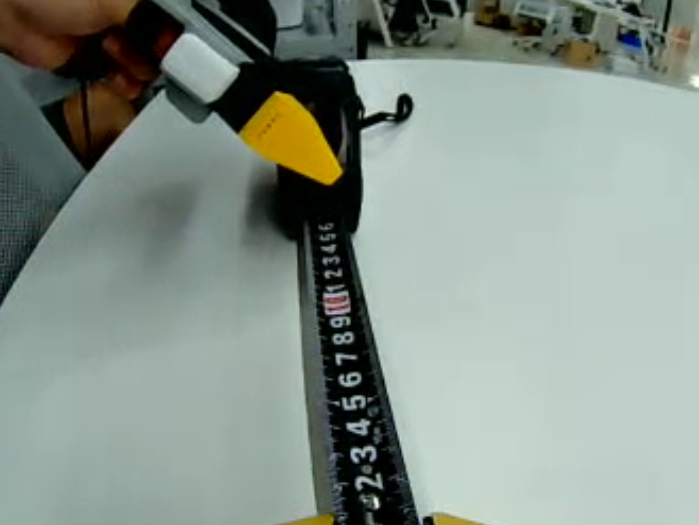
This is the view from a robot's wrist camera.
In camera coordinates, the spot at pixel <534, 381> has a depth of 0.16 m.
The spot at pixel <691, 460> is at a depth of 0.12 m.
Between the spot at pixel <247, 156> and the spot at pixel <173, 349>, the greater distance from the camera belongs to the spot at pixel <247, 156>.
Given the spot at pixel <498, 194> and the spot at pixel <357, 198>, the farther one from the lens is the spot at pixel <498, 194>.
